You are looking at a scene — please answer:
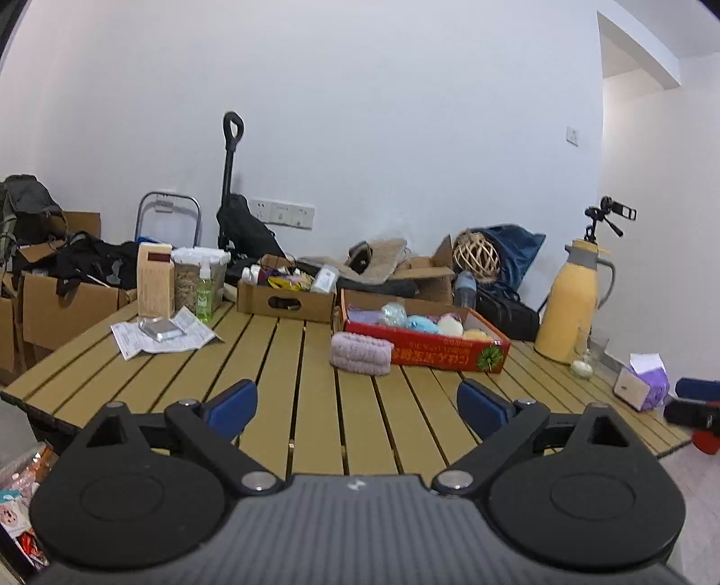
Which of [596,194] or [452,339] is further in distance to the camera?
[596,194]

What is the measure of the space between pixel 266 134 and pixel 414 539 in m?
1.364

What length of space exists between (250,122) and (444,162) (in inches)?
31.50

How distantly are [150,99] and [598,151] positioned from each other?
2.177 meters

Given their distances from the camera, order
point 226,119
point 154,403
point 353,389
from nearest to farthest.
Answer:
point 154,403 → point 353,389 → point 226,119

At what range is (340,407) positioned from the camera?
0.440 meters

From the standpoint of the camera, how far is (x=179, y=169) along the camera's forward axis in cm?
114.6

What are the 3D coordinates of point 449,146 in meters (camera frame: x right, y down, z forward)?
(0.376, -0.639, 1.251)

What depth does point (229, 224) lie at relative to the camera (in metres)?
1.016

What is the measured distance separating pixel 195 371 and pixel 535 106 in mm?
1676

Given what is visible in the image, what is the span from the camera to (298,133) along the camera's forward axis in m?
1.179

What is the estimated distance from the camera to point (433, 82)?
1.169 m

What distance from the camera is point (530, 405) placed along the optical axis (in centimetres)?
9.1

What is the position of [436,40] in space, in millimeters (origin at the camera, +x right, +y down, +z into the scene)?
(342, -1135, 1113)

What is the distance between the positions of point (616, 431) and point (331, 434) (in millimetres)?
350

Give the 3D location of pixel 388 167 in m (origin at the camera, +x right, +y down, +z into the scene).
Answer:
(0.117, -0.528, 1.253)

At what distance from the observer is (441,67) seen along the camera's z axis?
3.780ft

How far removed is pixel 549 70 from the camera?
1.180 meters

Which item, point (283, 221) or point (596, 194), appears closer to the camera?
point (283, 221)

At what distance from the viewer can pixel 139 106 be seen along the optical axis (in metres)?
1.030

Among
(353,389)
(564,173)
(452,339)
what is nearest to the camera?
(353,389)

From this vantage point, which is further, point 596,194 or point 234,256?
point 596,194

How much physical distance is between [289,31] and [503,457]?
1543mm
